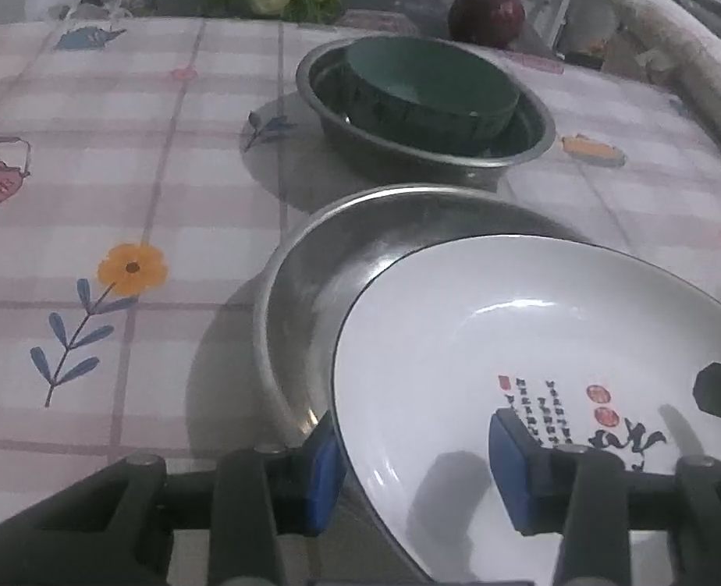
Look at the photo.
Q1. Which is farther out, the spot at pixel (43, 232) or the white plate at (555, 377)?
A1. spot at pixel (43, 232)

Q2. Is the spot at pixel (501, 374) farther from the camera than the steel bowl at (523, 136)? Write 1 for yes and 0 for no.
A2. 0

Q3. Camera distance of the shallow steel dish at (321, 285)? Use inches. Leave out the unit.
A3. 10.2

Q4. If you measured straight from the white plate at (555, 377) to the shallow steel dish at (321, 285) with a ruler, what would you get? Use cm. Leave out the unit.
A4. 11.1

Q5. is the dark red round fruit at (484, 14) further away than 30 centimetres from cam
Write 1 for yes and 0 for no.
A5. 1

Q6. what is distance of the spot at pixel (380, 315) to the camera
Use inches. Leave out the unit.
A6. 7.2

